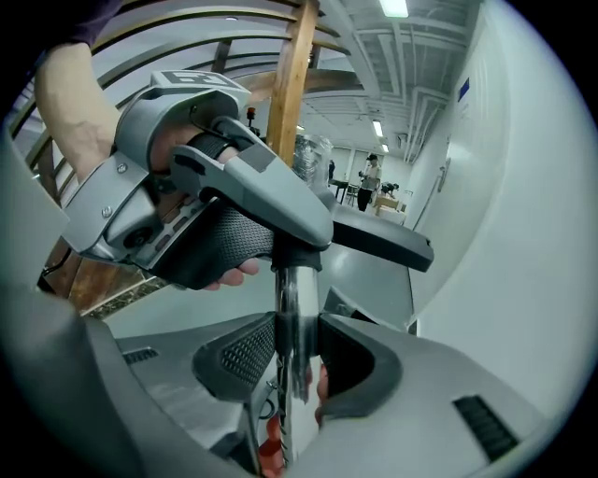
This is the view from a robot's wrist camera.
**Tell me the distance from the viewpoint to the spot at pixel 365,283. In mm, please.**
Roughly 1055 millimetres from the viewpoint.

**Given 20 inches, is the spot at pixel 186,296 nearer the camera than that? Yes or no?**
no

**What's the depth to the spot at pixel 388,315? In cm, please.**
76.7 centimetres, roughly.

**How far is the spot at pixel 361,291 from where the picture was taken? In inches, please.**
Depth: 38.0 inches.

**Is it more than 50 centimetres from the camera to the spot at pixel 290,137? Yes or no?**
yes

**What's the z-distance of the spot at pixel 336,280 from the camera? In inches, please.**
The spot at pixel 336,280 sits about 42.5 inches away.

